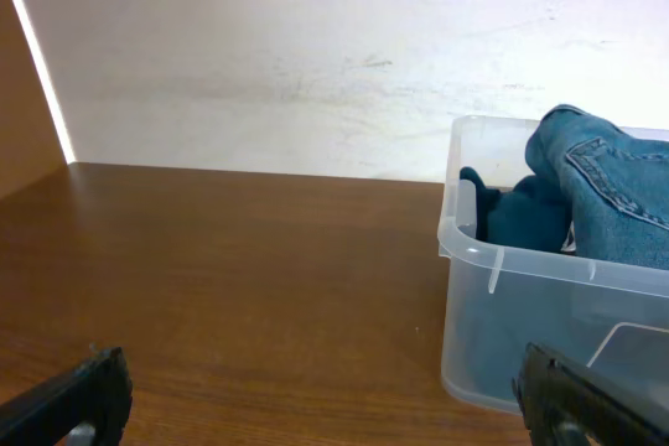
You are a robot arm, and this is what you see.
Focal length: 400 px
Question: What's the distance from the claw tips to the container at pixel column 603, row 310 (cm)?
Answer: roughly 17.9 cm

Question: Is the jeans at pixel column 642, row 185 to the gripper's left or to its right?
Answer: right

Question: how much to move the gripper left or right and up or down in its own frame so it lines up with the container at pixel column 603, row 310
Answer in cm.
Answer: right: 14.1 cm, down: 5.7 cm

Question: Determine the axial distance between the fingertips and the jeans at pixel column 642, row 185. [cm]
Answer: roughly 18.7 cm

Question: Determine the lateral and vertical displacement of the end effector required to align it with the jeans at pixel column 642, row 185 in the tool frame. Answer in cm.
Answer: right: 21.5 cm, down: 2.4 cm

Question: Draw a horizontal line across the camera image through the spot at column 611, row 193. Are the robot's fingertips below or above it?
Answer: below

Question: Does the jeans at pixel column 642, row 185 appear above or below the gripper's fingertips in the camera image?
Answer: above

